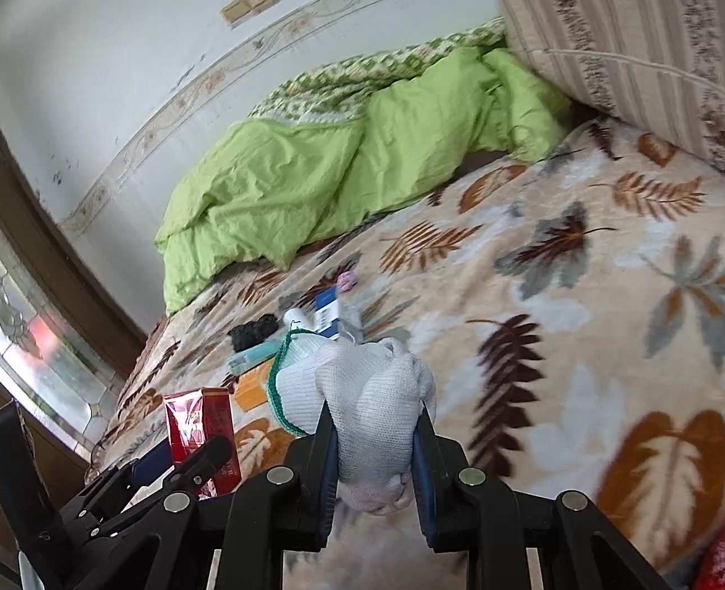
The direct distance between the white knit glove near (370, 409) and the spot at pixel (426, 548) works out to 0.147 metres.
From the spot at pixel (95, 380) to the spot at pixel (546, 300) it is 1.276 metres.
Comparing how far the white knit glove near (370, 409) and the spot at pixel (262, 126) are from the camera, the nearer is the white knit glove near (370, 409).
The range from the camera to the spot at pixel (95, 380) is 0.888 metres.
Of the spot at pixel (478, 78) and the spot at pixel (426, 548), the shallower in depth is the spot at pixel (426, 548).
